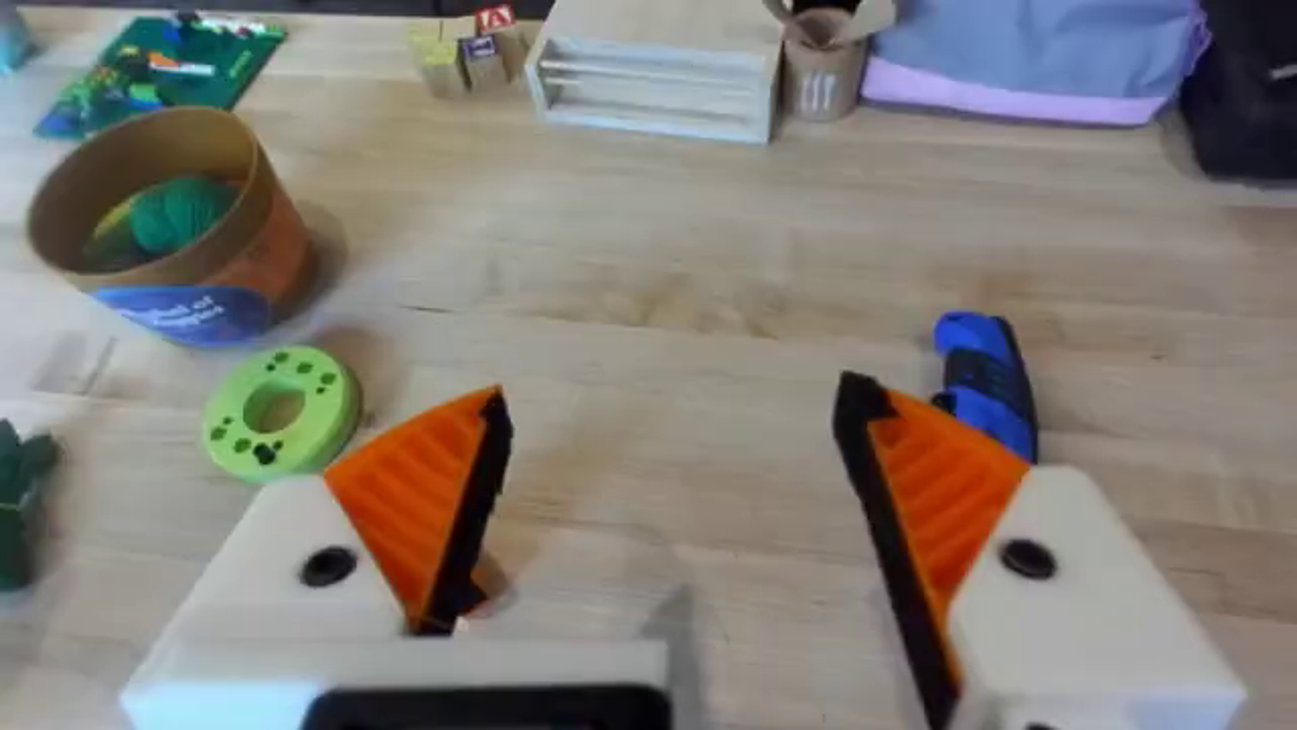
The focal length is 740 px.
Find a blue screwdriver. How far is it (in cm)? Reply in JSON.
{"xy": [987, 380], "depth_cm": 40.6}
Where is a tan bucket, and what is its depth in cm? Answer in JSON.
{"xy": [173, 224], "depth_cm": 42.6}
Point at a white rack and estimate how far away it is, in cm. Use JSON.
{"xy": [659, 82], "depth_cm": 55.7}
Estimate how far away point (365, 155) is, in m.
0.592
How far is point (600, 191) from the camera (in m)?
0.549
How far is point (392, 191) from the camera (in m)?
0.567
